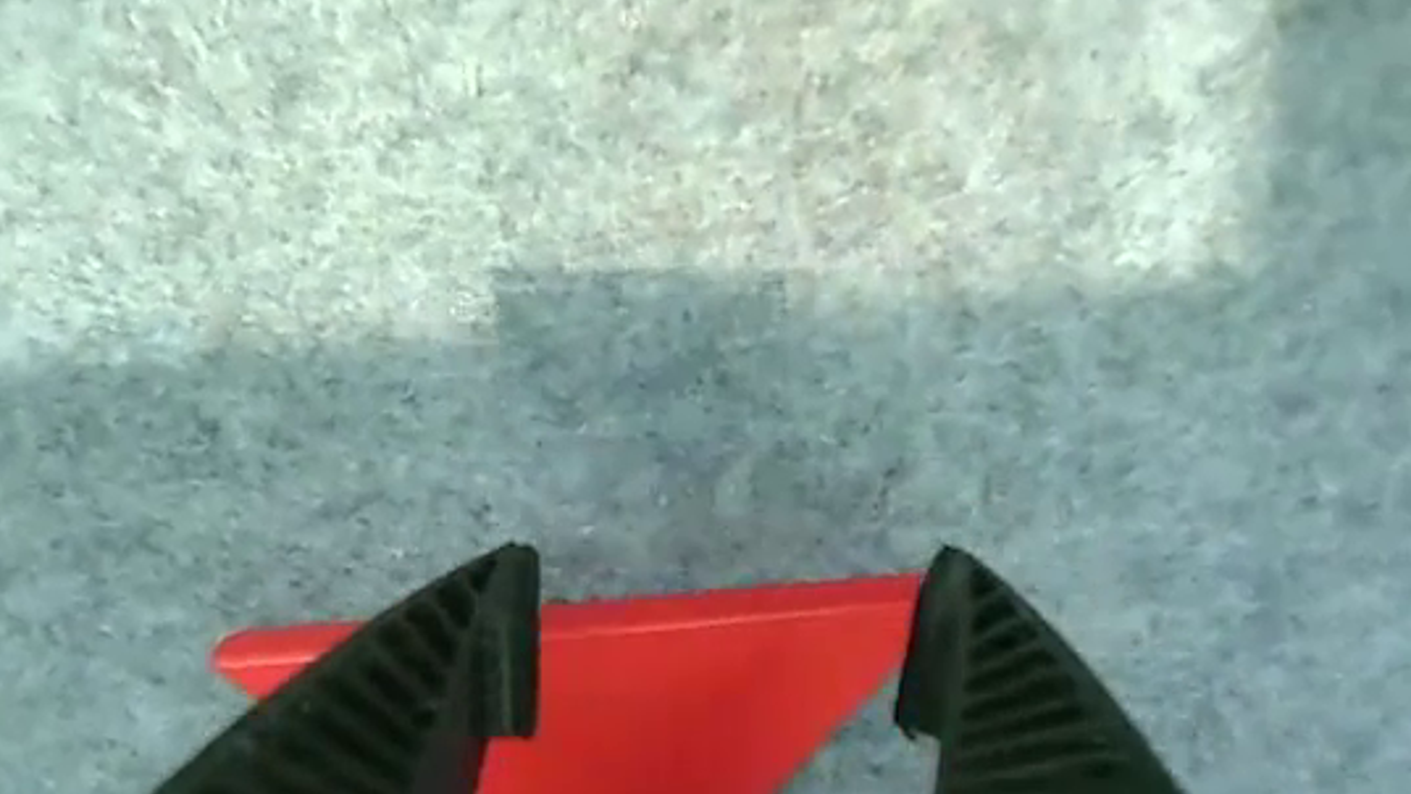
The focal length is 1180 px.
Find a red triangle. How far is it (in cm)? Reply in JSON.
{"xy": [684, 705], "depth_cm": 15.3}
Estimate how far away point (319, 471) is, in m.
0.16
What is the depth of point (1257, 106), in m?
0.14
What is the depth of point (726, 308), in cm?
14.8
